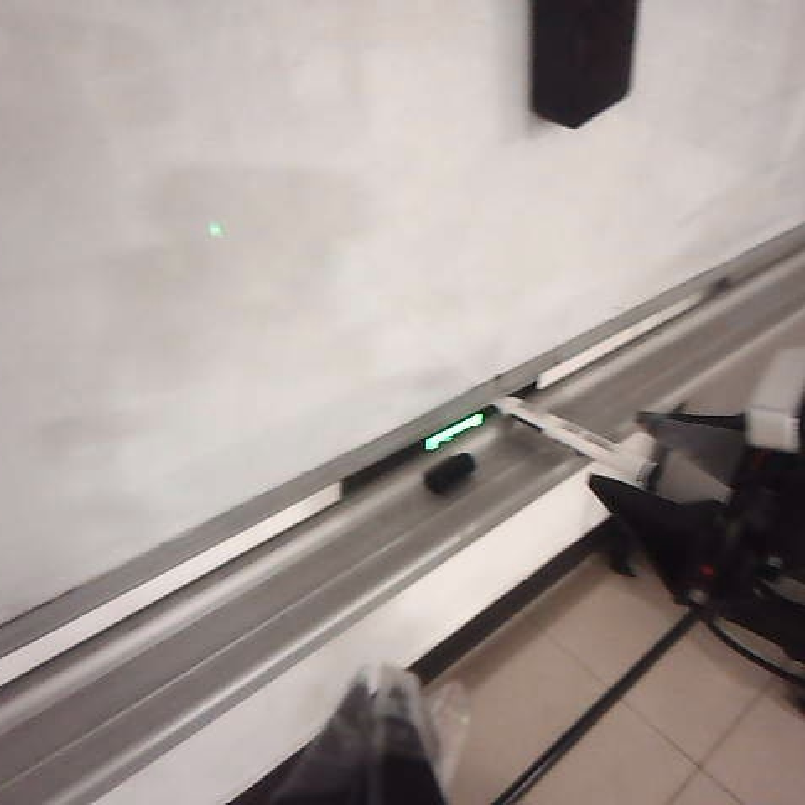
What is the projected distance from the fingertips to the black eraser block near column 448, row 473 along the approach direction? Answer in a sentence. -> The forward offset of the black eraser block near column 448, row 473 from the gripper's fingertips along the gripper's pointing direction is 0.332 m.
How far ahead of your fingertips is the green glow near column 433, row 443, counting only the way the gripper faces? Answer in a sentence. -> Along the tool axis, the green glow near column 433, row 443 sits beyond the tool tip by 0.354 m.
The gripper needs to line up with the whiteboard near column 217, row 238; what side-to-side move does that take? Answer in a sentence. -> Measured sideways from the fingers, the position of the whiteboard is 0.083 m left.
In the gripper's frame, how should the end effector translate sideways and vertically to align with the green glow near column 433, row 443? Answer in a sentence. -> Aligning the claw with the green glow near column 433, row 443 in the gripper's own frame takes 0.002 m left and 0.182 m down.
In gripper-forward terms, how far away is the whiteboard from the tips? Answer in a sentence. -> Looking down the gripper's axis, the fingertips are behind the whiteboard by 0.230 m.
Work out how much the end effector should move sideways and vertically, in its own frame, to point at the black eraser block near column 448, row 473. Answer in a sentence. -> To center the black eraser block near column 448, row 473 on the tool axis, the gripper moves 0.008 m right and 0.190 m down.
